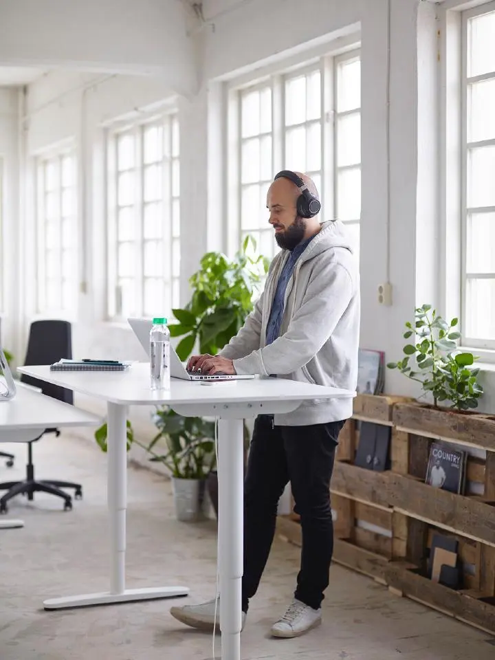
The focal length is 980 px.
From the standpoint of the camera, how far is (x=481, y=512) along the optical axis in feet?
11.7

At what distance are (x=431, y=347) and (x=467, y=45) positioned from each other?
4.15 feet

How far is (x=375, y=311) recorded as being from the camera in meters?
4.36

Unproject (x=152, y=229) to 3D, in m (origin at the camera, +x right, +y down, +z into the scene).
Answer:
(-0.70, -0.73, 7.19)

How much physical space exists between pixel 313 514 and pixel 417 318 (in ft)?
3.69

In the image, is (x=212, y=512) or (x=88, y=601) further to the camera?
(x=212, y=512)

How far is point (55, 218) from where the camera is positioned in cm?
928

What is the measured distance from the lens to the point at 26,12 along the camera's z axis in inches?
212

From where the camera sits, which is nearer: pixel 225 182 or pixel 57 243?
pixel 225 182

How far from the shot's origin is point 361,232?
14.5 feet

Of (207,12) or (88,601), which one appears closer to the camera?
(88,601)

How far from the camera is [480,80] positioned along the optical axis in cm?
399

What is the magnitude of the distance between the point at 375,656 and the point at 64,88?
246 inches

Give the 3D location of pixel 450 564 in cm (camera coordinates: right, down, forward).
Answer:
(79, 91, 381)

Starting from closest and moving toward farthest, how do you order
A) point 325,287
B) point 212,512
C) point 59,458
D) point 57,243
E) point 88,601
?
point 325,287 → point 88,601 → point 212,512 → point 59,458 → point 57,243

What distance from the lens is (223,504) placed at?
9.65 feet

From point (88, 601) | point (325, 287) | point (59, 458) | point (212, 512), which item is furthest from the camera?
point (59, 458)

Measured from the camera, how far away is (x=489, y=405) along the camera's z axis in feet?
12.4

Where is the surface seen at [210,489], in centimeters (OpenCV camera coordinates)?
(-19, 82, 507)

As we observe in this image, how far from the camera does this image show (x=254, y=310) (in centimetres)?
374

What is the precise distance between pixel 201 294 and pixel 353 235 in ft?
2.76

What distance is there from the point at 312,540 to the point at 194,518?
6.38ft

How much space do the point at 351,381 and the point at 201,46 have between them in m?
3.21
